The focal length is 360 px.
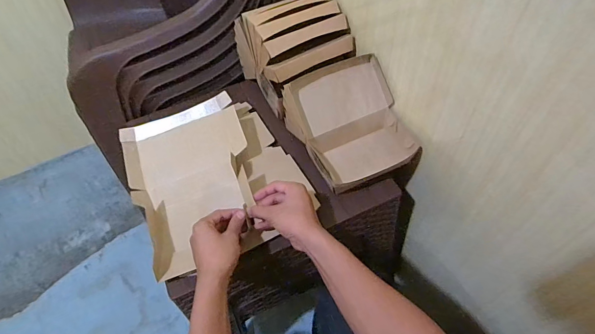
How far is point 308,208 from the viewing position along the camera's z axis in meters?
0.551

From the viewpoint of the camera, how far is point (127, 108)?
840 mm

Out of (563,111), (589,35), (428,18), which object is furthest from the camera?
(428,18)

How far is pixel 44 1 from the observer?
3.762 feet

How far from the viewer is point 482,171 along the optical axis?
561 mm

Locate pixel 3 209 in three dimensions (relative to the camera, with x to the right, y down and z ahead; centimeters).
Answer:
(-119.0, 17.3, 145.8)

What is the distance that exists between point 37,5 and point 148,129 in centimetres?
80.6

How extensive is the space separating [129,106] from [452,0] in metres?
0.700

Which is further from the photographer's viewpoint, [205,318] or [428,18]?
[428,18]

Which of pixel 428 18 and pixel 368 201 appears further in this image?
pixel 368 201

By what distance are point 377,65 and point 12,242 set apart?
4.922ft

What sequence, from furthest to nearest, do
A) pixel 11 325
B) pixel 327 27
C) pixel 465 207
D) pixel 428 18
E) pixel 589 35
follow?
pixel 11 325, pixel 327 27, pixel 465 207, pixel 428 18, pixel 589 35

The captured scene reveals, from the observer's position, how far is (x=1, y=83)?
1309 mm

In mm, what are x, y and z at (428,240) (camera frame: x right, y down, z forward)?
(290, 164, 801)

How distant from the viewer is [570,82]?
1.270ft

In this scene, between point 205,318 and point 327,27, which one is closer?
point 205,318

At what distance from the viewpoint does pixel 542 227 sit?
494 mm

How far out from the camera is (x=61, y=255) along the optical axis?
4.335ft

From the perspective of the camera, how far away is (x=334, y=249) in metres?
0.510

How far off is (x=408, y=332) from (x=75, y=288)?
1.222 metres

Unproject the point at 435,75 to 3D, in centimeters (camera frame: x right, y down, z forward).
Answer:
(21.9, -14.5, 57.1)

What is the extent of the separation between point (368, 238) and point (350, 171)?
139 mm

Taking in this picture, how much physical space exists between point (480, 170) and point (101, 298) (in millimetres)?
1206
